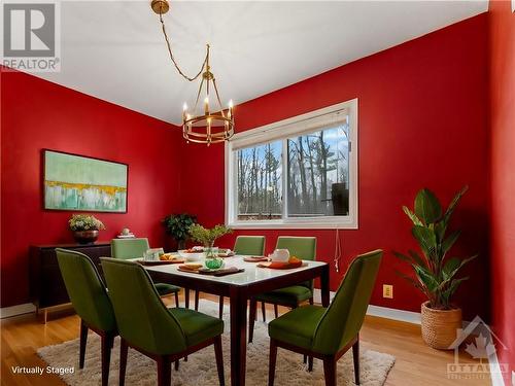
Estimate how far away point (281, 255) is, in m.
2.12
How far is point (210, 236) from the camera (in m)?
2.27
